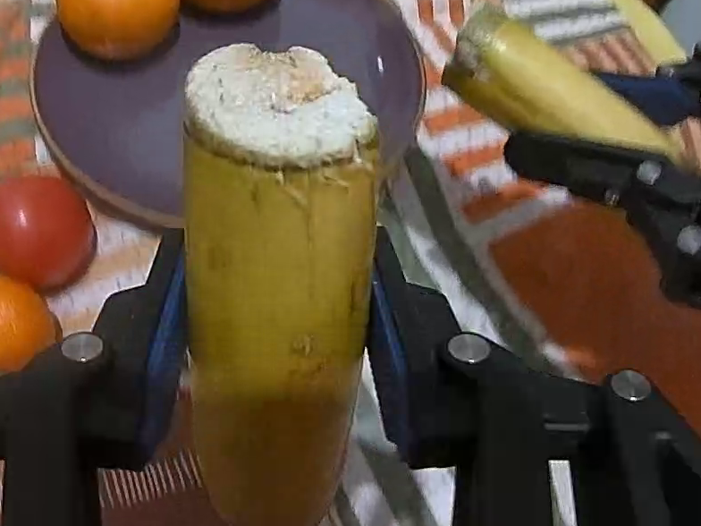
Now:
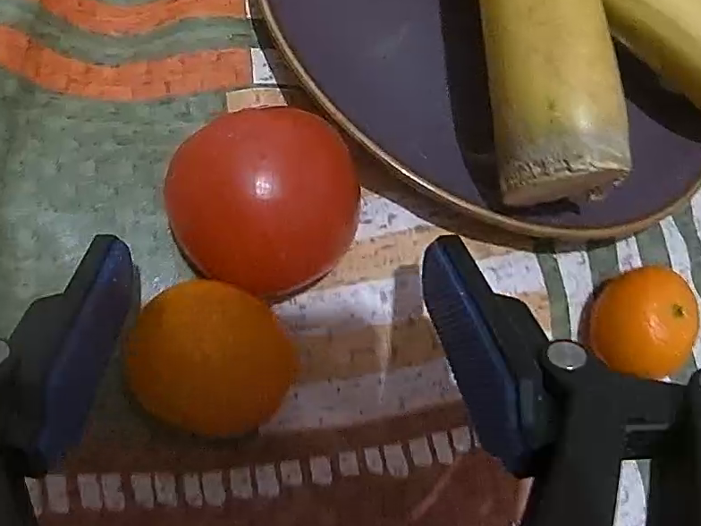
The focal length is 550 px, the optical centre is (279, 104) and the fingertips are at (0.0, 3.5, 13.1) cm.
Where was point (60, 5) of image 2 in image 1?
out of view
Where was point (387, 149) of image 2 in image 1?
[118, 193]
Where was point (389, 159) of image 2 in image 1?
[109, 198]
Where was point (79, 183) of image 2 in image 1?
out of view
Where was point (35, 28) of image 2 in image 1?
out of view
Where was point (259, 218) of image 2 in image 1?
[19, 237]
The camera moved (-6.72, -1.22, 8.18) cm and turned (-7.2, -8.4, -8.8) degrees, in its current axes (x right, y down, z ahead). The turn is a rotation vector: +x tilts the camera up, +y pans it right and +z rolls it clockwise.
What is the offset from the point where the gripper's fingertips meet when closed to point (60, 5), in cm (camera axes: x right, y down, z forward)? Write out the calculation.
Match in image 1: out of view, so can't triangulate
Estimated depth: about 16.4 cm
Right of the camera: about -7.0 cm
Down from the camera: about -3.1 cm
Offset = (right, down, depth) - fingertips = (-7.0, -3.1, 16.4) - (0.0, 3.5, 13.1) = (-7.0, -6.6, 3.3) cm
Between the fingers? no
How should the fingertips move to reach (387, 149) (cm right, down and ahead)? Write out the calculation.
Match in image 1: (118, 193)
Lens distortion: too large to triangulate
Estimated depth: about 13.8 cm
Right of the camera = (x - centre x) * depth / focal length = (387 - 279) * 13.8 / 550 = 2.7 cm
Down from the camera = (y - centre y) * depth / focal length = (149 - 104) * 13.8 / 550 = 1.1 cm
Offset = (right, down, depth) - fingertips = (2.7, 1.1, 13.8) - (0.0, 3.5, 13.1) = (2.7, -2.4, 0.7) cm
Between the fingers? no
